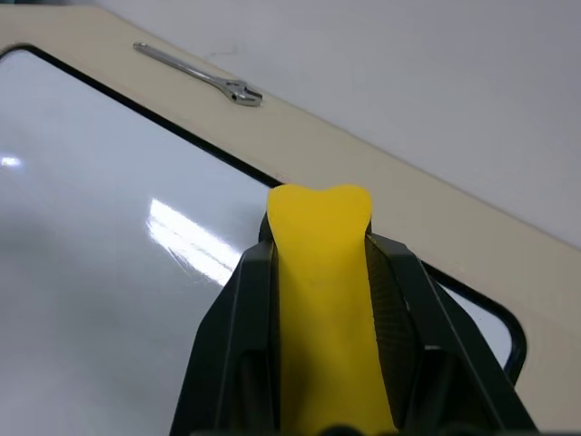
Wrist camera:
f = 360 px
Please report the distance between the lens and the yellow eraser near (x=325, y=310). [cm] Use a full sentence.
The z-distance from the camera to the yellow eraser near (x=325, y=310) is 9.1 cm.
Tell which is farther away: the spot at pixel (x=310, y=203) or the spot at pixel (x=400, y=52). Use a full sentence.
Of the spot at pixel (x=310, y=203) and the spot at pixel (x=400, y=52), the one farther from the camera is the spot at pixel (x=400, y=52).
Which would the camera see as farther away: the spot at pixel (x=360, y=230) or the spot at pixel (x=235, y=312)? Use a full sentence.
Looking at the spot at pixel (x=360, y=230) and the spot at pixel (x=235, y=312), the one further back is the spot at pixel (x=360, y=230).
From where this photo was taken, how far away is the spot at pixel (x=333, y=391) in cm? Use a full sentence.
The distance between the lens and the spot at pixel (x=333, y=391) is 8.5 cm.
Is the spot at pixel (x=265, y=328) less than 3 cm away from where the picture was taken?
No.
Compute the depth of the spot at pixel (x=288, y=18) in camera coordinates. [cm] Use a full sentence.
From where the picture was taken, the spot at pixel (x=288, y=18) is about 24.7 cm away.
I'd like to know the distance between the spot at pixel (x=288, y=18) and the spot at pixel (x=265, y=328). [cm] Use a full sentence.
The real-world distance between the spot at pixel (x=288, y=18) and the spot at pixel (x=265, y=328) is approximately 24.2 cm.
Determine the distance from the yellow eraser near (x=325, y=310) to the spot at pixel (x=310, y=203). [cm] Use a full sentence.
Measured in 3D, the distance from the yellow eraser near (x=325, y=310) to the spot at pixel (x=310, y=203) is 3.2 cm.
